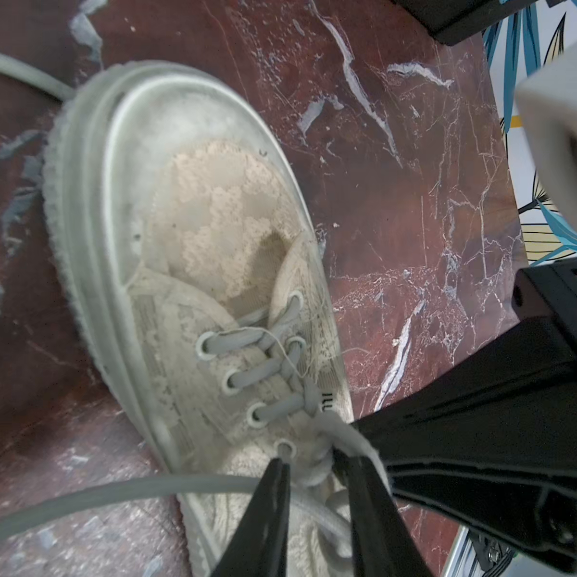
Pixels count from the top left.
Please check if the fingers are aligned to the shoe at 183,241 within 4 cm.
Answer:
Nope
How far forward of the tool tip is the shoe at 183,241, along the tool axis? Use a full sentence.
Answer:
The shoe at 183,241 lies ahead of the gripper tips, along the gripper axis, by 1.8 in.
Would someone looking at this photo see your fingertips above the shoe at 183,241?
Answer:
Nope.
